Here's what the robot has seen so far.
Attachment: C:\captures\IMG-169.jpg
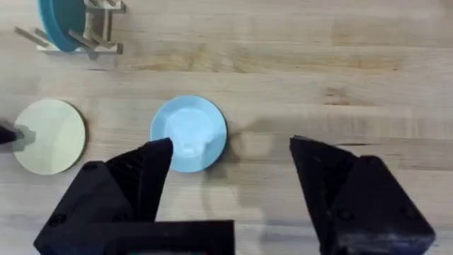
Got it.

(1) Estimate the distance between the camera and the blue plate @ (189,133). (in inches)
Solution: 15.2 inches
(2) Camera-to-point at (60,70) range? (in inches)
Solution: 16.1 inches
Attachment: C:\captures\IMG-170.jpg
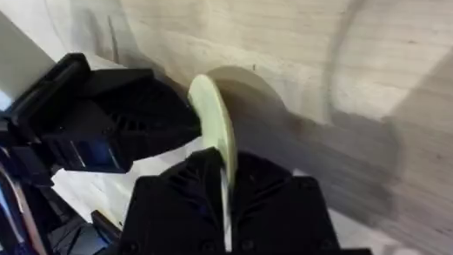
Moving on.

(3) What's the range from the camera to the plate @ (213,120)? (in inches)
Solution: 8.0 inches
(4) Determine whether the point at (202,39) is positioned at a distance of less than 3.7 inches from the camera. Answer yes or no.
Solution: no
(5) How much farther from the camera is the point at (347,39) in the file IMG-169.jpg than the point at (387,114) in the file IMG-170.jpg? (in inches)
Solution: 9.0 inches
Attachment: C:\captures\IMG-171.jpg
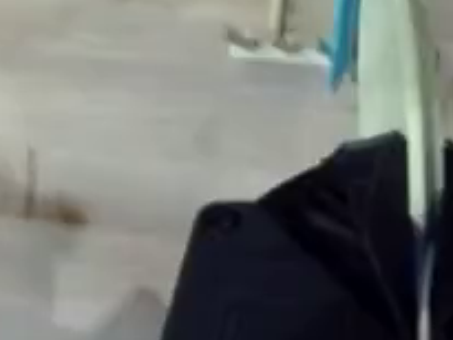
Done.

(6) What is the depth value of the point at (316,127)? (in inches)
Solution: 19.7 inches
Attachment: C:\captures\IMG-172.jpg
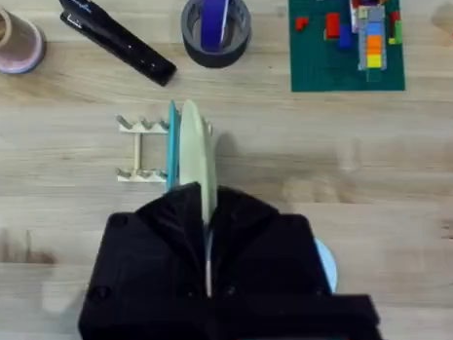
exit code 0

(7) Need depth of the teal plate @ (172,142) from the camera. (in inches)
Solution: 15.0 inches
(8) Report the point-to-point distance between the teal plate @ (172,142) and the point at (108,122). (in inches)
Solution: 6.6 inches
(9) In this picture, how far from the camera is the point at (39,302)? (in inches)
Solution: 18.5 inches
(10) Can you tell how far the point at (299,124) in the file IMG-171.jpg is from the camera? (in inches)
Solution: 19.9 inches
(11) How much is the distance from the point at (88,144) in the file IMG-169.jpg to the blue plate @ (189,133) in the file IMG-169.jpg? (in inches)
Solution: 6.2 inches
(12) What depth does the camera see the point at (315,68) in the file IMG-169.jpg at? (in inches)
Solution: 15.4 inches
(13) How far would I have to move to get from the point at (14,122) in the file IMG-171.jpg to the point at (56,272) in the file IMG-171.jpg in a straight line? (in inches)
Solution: 3.9 inches
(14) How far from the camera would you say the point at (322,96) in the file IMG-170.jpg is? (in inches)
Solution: 7.2 inches
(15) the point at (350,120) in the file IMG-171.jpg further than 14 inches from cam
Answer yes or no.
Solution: yes
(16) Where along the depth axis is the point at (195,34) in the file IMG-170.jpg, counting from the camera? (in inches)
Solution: 9.1 inches
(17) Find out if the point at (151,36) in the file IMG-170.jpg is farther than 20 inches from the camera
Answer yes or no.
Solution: no
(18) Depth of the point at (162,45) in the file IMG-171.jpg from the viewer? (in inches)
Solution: 20.8 inches
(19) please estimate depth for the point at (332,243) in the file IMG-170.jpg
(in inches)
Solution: 4.6 inches
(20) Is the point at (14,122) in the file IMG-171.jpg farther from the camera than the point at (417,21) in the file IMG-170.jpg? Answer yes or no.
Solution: yes
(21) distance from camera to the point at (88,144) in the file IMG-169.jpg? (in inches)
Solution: 15.7 inches
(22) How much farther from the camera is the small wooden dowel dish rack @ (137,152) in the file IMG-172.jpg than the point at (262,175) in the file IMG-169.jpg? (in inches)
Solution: 4.2 inches
